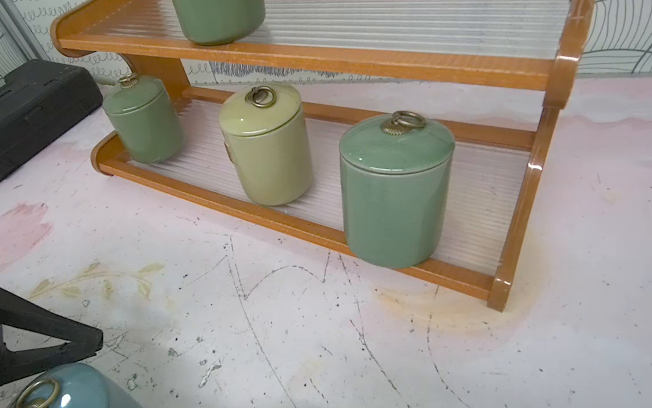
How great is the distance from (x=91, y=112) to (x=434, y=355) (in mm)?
643

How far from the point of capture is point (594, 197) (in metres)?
0.365

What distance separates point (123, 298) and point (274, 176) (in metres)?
0.186

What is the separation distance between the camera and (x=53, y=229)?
1.455ft

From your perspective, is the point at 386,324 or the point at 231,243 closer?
the point at 386,324

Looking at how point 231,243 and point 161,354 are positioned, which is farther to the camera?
point 231,243

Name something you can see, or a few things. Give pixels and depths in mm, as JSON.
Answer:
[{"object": "shelf", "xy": [337, 61], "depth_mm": 269}]

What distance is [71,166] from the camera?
0.531 meters

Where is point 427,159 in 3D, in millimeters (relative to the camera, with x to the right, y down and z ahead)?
(64, -26, 261)

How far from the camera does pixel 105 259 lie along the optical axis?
397mm

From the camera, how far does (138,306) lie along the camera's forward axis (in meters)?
0.348

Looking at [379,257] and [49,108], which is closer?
[379,257]

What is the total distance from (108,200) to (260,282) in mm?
255

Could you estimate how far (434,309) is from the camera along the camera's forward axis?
1.015 feet

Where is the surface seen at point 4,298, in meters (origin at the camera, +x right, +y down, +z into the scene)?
(-0.198, 0.054, 0.216)

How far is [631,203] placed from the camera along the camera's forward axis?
356mm

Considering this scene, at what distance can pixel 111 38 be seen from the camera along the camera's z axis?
38.6cm

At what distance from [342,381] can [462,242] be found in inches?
6.09
